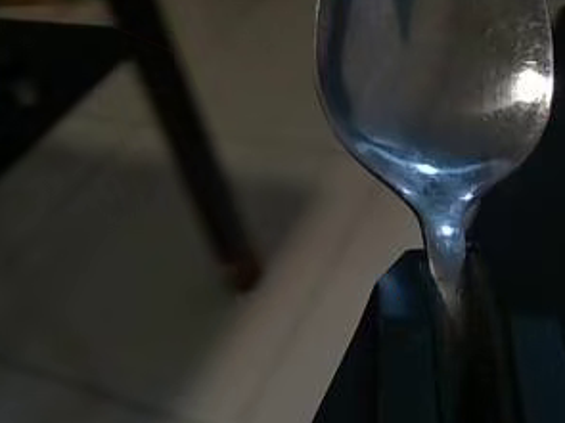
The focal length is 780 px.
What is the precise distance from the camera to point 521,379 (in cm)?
7.6

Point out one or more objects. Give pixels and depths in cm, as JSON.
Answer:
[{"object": "spoon bowl", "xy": [431, 54], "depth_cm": 12.0}]

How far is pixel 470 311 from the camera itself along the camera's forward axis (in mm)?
87

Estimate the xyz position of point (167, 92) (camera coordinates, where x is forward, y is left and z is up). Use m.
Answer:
(0.904, 0.131, 0.138)

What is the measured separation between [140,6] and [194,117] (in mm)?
155

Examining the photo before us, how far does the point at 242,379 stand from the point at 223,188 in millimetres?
243

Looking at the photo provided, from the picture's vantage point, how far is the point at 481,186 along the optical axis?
0.120 metres

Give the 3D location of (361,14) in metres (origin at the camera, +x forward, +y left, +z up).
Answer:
(0.121, -0.012, 0.031)

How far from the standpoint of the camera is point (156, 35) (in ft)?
2.857

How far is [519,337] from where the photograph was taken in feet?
0.265

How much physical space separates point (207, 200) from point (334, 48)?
2.904 feet

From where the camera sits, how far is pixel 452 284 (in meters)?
0.095

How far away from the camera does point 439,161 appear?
0.117m

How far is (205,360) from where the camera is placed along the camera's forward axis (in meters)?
1.044
